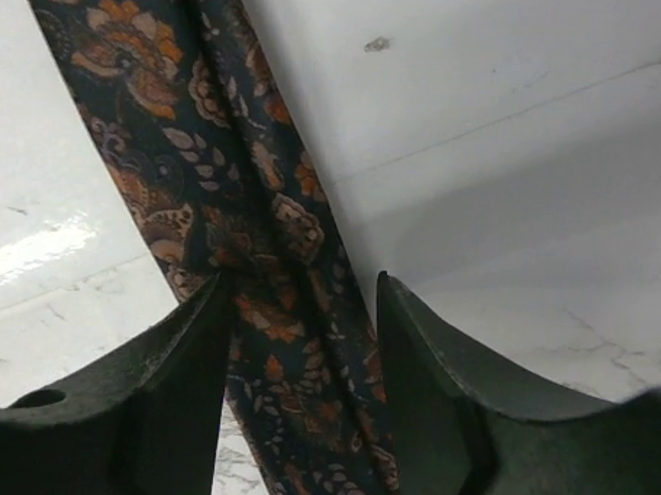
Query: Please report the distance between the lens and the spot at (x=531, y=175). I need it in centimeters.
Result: around 13.6 cm
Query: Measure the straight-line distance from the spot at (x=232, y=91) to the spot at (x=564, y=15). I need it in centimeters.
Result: around 7.4 cm
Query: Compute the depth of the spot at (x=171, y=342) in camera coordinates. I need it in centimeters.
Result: around 9.9 cm
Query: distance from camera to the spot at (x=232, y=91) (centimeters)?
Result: around 12.7 cm
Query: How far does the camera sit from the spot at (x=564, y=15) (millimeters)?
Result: around 118 mm
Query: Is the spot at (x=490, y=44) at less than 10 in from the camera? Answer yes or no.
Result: yes
